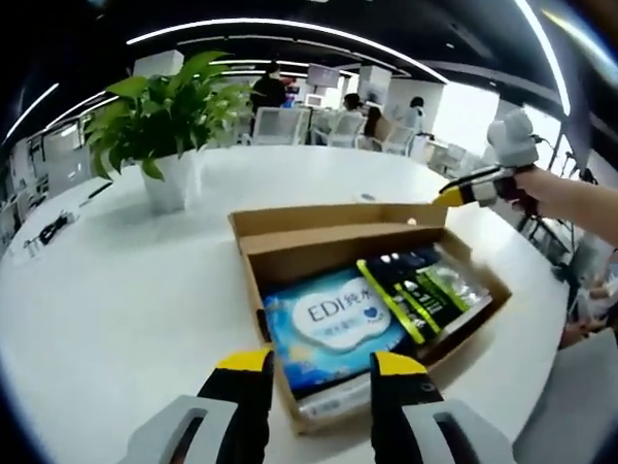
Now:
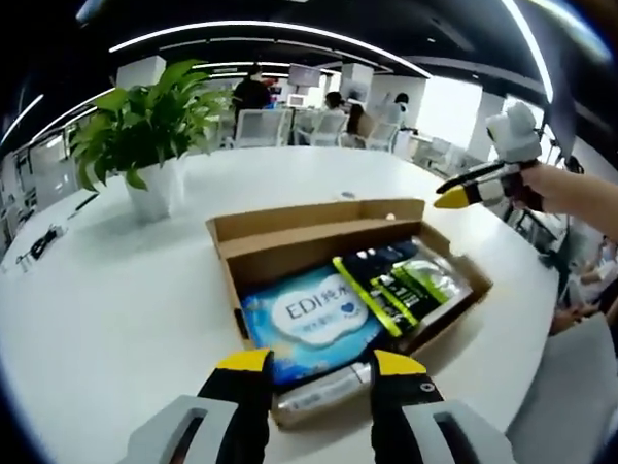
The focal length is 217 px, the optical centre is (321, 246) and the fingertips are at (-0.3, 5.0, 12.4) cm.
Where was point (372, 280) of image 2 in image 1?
[396, 285]
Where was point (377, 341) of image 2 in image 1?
[400, 348]
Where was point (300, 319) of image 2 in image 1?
[322, 322]
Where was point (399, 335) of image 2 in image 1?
[421, 342]
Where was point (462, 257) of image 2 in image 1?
[483, 265]
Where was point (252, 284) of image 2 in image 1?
[273, 283]
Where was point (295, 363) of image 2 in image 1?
[315, 367]
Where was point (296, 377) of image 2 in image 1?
[315, 382]
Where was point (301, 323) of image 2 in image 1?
[323, 326]
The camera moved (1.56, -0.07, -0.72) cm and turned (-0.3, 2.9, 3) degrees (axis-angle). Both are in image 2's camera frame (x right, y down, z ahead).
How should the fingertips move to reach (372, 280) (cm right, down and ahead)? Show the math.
Same point in image 1: (396, 285)
Lens distortion: too large to triangulate
Depth by eye ~ 23.9 cm
Right of the camera ~ 5.8 cm
Down from the camera ~ 3.8 cm
Offset = (right, down, depth) - fingertips = (5.8, 3.8, 23.9) - (-0.3, 5.0, 12.4) = (6.1, -1.2, 11.5) cm
Between the fingers? no
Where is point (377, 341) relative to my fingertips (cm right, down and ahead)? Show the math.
Same point in image 1: (400, 348)
Lens distortion: too large to triangulate
Depth by eye ~ 19.6 cm
Right of the camera ~ 5.5 cm
Down from the camera ~ 9.4 cm
Offset = (right, down, depth) - fingertips = (5.5, 9.4, 19.6) - (-0.3, 5.0, 12.4) = (5.8, 4.4, 7.2) cm
Between the fingers? no
